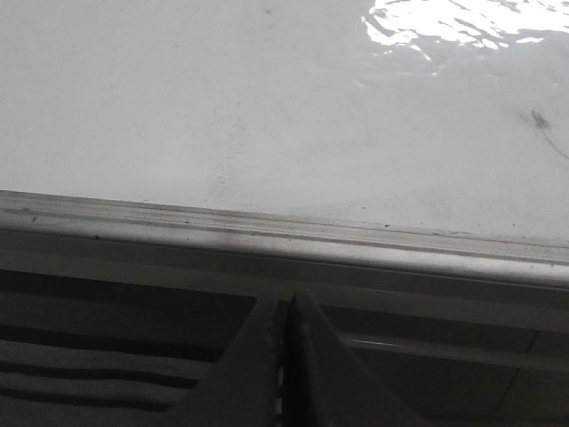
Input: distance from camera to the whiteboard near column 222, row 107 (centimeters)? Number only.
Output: 21.7
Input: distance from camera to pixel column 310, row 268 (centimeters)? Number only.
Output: 19.9
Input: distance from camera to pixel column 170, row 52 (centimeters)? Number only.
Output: 22.4
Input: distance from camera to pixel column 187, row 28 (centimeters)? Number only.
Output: 22.5
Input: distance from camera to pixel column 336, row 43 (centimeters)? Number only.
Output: 21.5
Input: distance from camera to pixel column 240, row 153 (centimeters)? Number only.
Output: 21.4
